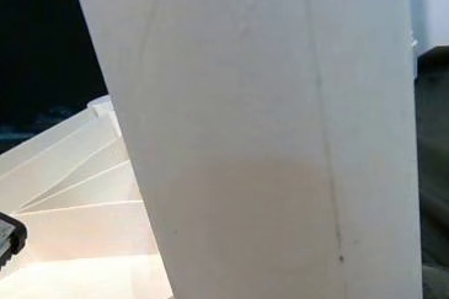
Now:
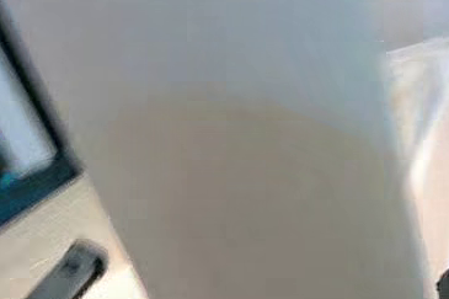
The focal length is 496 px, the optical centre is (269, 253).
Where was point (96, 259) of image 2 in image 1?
[11, 233]
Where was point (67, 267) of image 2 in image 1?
out of view
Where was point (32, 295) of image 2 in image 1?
out of view
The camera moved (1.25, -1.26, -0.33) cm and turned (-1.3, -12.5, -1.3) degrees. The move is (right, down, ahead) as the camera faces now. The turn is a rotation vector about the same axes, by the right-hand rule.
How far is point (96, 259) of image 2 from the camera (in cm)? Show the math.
In image 1: (11, 233)
Lens distortion: small
With the camera's turn undone = (11, 233) rotated by (1.3, 12.5, 1.3) degrees = (137, 220)
Disparity in x = 137 - 96 = 41 px
Pixels from centre = 137 - 269 = -132 px
Depth = (focal length * move right - pixels from centre * move ahead) / disparity = (496 * 1.25 - (-132) * (-0.33)) / 41 = (620 - 43.56) / 41 = 576.44 / 41 = 14.1 cm
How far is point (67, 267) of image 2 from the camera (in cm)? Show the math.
In image 1: out of view, so can't triangulate
Depth: about 13.8 cm
